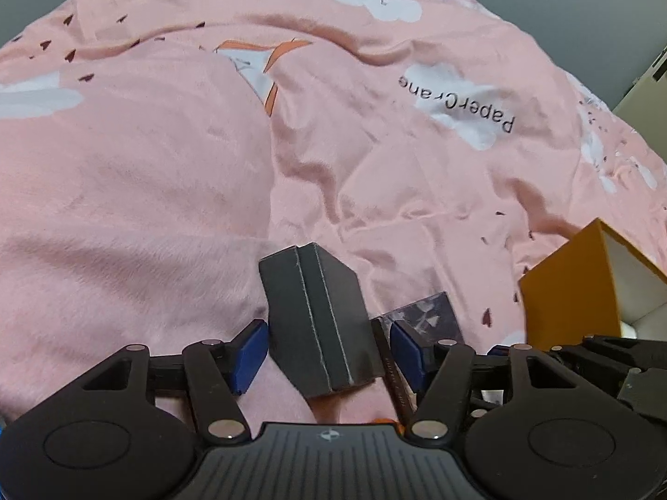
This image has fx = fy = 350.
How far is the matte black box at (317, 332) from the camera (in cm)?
16.8
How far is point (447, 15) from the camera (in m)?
0.460
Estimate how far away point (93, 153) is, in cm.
12.1
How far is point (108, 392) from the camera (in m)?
0.063
